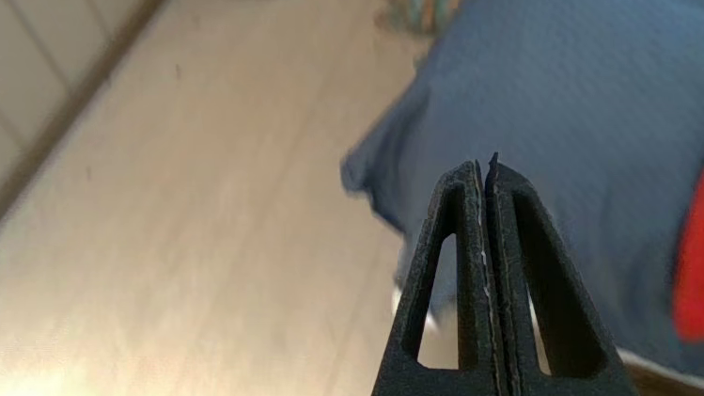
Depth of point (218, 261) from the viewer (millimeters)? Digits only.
1061

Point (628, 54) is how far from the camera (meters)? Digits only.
0.385

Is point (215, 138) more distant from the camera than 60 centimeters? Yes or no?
Yes

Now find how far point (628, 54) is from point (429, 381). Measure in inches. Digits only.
14.5

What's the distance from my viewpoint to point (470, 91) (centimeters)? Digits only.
41.1

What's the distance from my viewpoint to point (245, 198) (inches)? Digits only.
44.0

